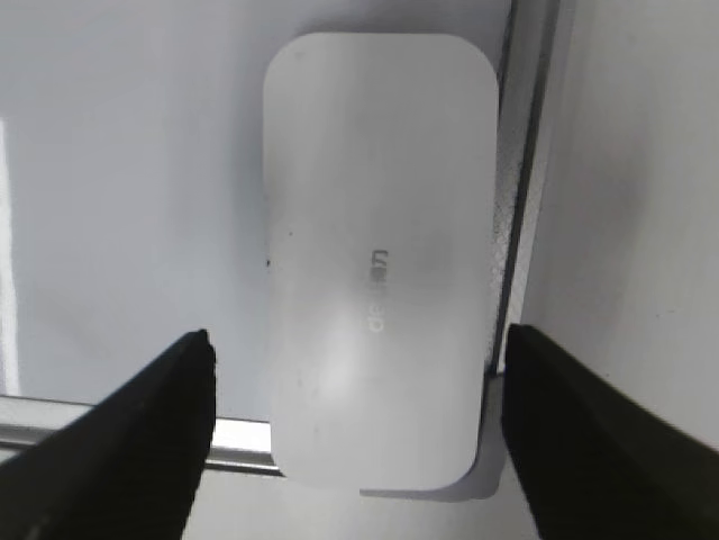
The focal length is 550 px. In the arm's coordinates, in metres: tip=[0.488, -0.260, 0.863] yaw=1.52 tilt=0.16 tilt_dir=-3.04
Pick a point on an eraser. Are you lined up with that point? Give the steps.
Eraser: at (381, 259)
Where the gripper would land: (357, 321)
Error right in the picture ≈ 0.006 m
Error up in the picture ≈ 0.016 m
Picture right, in the arm's axes = (cos(yaw), sin(yaw)) = (cos(1.52), sin(1.52)) = (0.051, 0.999)
Picture up, in the arm's axes = (-sin(yaw), cos(yaw)) = (-0.999, 0.051)
Move = error right · picture right + error up · picture up = 0.006 · (0.051, 0.999) + 0.016 · (-0.999, 0.051) = (-0.016, 0.007) m
New position = tip + move = (0.488, -0.260) + (-0.016, 0.007) = (0.472, -0.253) m
Distance to move = √((-0.016)² + 0.007²) = 0.017 m
Lined up (within 0.02 m)? 0.017 < 0.02, so yes
